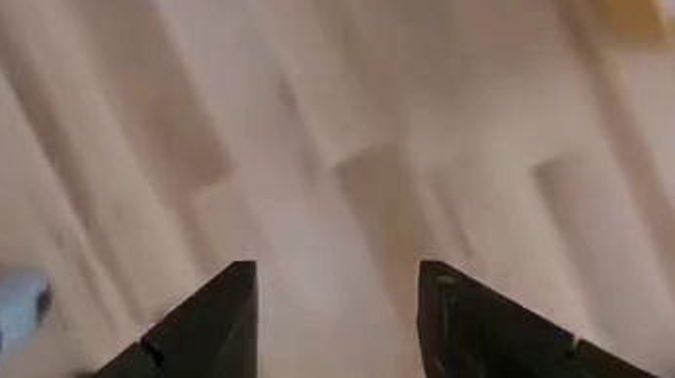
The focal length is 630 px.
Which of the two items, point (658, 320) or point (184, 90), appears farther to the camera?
point (658, 320)

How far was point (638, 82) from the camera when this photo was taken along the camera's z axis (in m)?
0.329

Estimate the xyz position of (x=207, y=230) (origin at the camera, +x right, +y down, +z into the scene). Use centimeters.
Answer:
(-6.9, 2.2, 32.9)

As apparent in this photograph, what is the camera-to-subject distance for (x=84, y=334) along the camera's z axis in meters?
0.336

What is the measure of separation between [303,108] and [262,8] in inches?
2.11

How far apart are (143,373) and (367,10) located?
27.4 cm

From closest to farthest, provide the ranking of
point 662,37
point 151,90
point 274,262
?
1. point 662,37
2. point 151,90
3. point 274,262

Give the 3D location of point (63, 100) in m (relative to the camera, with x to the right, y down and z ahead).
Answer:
(-0.141, -0.046, 0.312)

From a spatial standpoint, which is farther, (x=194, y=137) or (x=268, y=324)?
(x=268, y=324)

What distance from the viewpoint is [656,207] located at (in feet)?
1.120

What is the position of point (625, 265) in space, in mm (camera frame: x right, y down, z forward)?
(151, 40, 346)

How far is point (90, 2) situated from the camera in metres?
0.304

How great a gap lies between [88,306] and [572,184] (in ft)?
0.867

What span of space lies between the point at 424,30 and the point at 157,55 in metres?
0.135

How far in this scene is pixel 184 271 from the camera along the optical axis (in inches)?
13.10

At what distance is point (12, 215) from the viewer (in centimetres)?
32.1

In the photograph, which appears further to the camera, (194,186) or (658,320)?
(658,320)

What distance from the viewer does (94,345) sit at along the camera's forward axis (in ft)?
1.107

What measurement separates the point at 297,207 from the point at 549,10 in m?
0.160

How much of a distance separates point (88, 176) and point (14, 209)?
0.045 m

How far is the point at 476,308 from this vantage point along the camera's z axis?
0.086 metres

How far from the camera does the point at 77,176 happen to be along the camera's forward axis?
1.049 ft

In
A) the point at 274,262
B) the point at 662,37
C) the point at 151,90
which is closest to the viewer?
the point at 662,37
